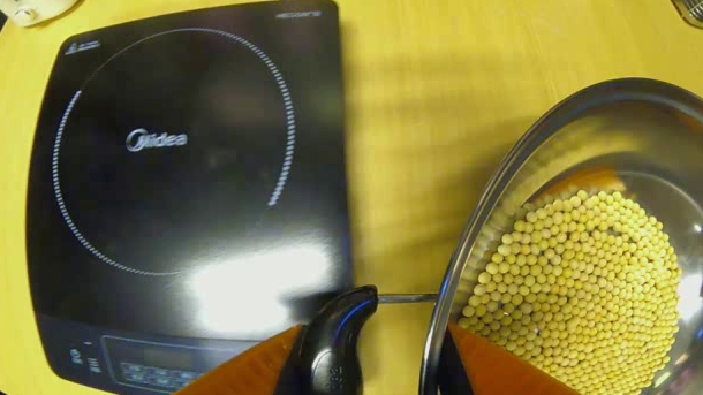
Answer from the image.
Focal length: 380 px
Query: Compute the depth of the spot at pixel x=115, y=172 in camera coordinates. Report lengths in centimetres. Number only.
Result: 22.4
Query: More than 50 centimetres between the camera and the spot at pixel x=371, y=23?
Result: No
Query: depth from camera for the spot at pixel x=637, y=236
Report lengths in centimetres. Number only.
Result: 18.7
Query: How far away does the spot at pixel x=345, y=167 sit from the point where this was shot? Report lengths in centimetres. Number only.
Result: 23.9
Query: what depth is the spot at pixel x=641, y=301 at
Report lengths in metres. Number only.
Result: 0.178
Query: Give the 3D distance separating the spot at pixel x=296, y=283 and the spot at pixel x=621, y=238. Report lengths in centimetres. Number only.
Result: 20.9
